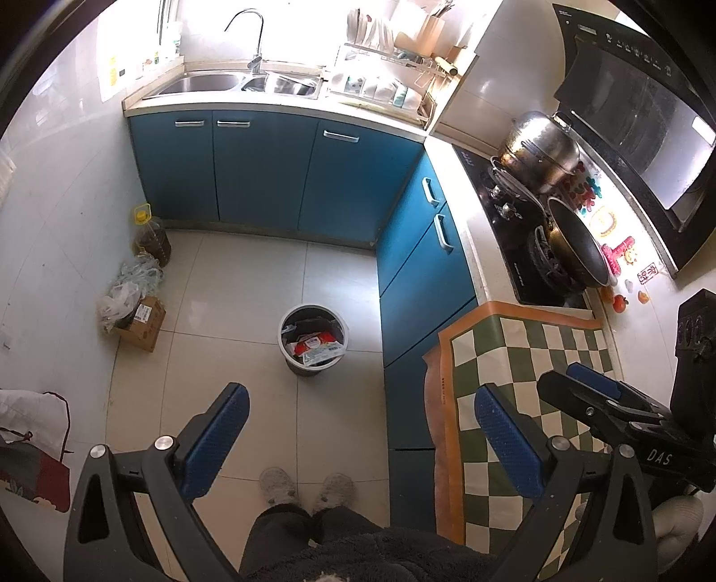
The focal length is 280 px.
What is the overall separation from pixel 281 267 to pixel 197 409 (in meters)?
0.78

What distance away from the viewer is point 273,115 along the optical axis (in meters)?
0.76

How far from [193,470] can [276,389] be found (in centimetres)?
105.9

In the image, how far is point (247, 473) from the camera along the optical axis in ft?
2.75

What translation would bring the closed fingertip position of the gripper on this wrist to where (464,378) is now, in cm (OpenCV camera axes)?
(23.3, 13.0, 41.8)

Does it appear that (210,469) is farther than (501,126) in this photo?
No

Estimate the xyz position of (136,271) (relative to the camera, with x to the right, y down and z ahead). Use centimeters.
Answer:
(-95.1, -13.7, 87.1)

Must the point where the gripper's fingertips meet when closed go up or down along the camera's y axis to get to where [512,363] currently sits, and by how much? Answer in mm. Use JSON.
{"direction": "down", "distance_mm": 83}

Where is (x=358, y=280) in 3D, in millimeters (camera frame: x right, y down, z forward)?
(-1, -122, 1410)

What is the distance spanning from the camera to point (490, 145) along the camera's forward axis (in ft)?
3.02

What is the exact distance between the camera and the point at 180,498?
0.05 meters

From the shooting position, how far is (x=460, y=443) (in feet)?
1.66

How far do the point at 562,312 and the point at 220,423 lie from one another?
796 mm

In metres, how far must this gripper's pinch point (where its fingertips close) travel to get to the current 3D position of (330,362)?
0.80

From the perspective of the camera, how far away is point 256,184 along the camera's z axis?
1.03 m

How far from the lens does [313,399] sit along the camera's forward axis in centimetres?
106.6

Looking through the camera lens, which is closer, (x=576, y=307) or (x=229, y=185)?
(x=576, y=307)

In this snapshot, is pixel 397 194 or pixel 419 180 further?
pixel 397 194

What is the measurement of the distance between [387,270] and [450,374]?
0.68 meters

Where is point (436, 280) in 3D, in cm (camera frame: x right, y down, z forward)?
(22.9, -6.8, 77.3)

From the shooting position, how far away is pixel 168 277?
43.32 inches

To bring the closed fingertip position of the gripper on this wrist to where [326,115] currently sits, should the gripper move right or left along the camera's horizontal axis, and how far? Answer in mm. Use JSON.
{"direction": "left", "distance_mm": 110}

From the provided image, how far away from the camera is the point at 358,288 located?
1385 millimetres

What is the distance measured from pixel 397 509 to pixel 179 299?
1280 mm

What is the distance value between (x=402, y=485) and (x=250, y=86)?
167.6 cm

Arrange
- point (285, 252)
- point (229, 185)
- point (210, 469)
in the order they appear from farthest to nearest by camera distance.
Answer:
1. point (285, 252)
2. point (229, 185)
3. point (210, 469)

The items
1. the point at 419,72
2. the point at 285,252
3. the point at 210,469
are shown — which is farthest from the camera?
the point at 285,252
